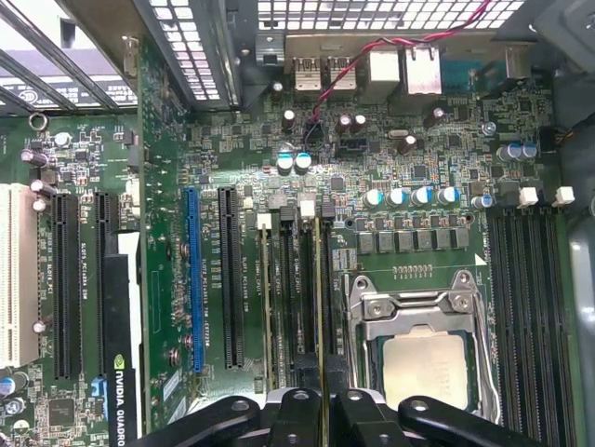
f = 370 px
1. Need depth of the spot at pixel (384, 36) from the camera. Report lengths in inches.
Estimated at 6.6 inches.
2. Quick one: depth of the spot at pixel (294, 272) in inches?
7.5 inches from the camera.
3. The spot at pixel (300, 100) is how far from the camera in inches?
About 7.6 inches.
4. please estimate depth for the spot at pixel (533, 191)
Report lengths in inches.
That's 7.3 inches.
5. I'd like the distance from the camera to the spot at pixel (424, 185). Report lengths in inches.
I'd estimate 7.9 inches.
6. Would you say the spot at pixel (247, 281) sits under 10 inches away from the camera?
Yes
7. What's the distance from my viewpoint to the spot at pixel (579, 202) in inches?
Roughly 7.8 inches.
